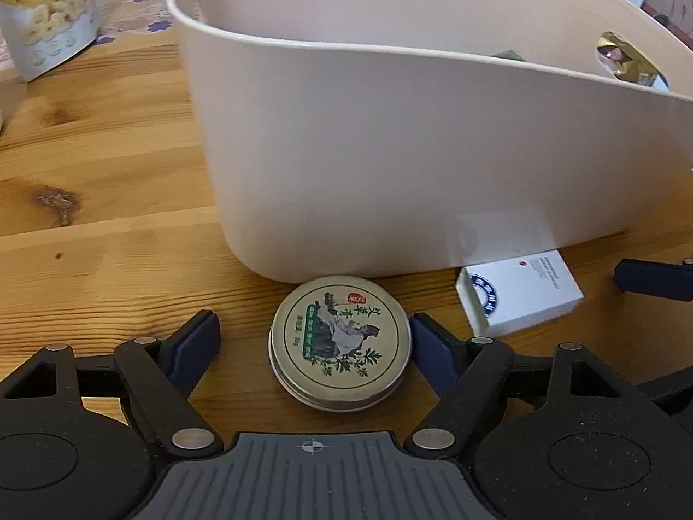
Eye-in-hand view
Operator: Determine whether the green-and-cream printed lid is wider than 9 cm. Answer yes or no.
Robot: no
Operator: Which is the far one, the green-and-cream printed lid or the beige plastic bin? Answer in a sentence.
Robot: Of the green-and-cream printed lid and the beige plastic bin, the one with the larger depth is the green-and-cream printed lid.
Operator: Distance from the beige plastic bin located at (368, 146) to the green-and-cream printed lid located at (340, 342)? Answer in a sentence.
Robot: A string stretched from the green-and-cream printed lid located at (340, 342) to the beige plastic bin located at (368, 146) would measure 6.8 cm.
